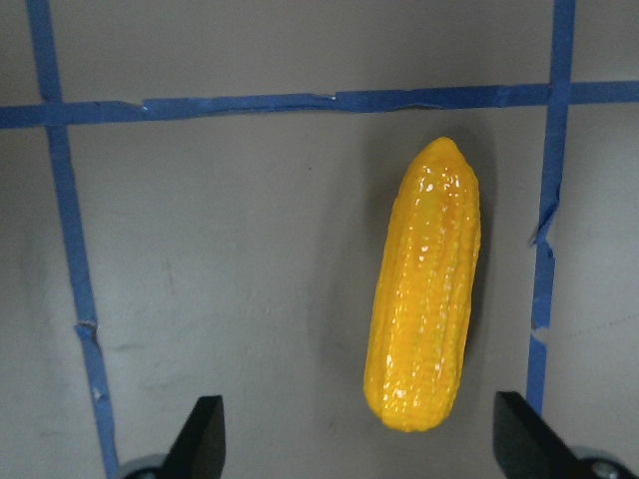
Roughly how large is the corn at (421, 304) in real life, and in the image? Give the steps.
Actual size ≈ 13.3 cm
Edges: (403, 430), (447, 139)
Apparent size = √((447 − 403)² + (430 − 139)²) = 294 px
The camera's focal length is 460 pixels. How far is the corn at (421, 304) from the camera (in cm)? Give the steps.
Depth = focal length × actual size / apparent size = 460 × 13.3 / 294 = 20.8 cm
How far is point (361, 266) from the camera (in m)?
0.234
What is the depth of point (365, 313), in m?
0.240
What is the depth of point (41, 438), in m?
0.252
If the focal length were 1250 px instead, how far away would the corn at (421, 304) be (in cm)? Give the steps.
Depth = focal length × actual size / apparent size = 1250 × 13.3 / 294 = 56.5 cm
